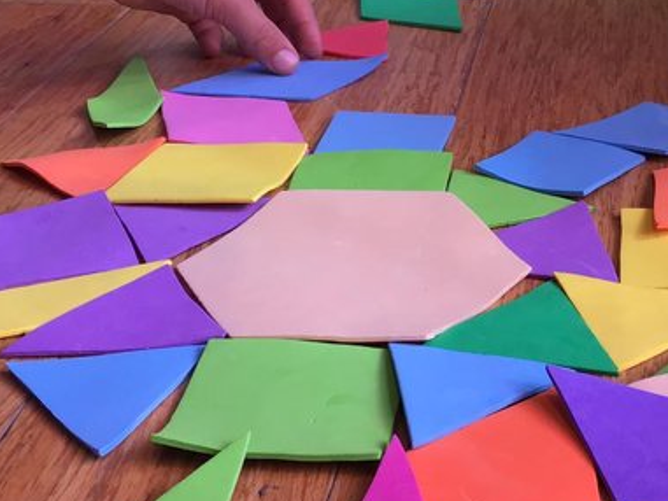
Say which is more distant from the camera: the surface at (447,423) or the surface at (198,272). Answer: surface at (198,272)
What distance separates the blue triangle located at (106,389) from the camera? Answer in centimeters. Roughly is fine. Answer: 65
How far does the camera sit from the surface at (2,286)? Answer in centimeters. Roughly is fine. Answer: 72
Tell me the distance between the camera and the surface at (581,312). Answer in centimeters. Roughly is fine. Answer: 69
